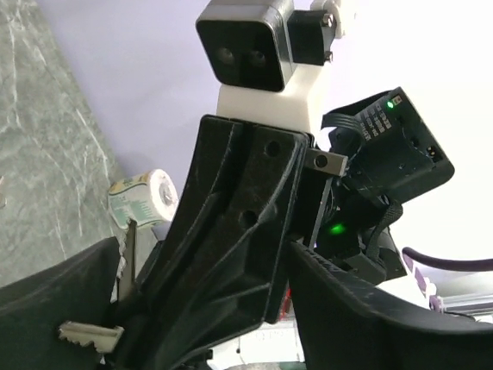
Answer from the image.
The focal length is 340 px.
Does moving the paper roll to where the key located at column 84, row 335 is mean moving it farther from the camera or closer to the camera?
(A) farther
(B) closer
(B) closer
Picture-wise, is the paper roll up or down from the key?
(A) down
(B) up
(B) up
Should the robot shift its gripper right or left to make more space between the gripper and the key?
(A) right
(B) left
(A) right
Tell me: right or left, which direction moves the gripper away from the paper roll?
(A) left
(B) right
(B) right
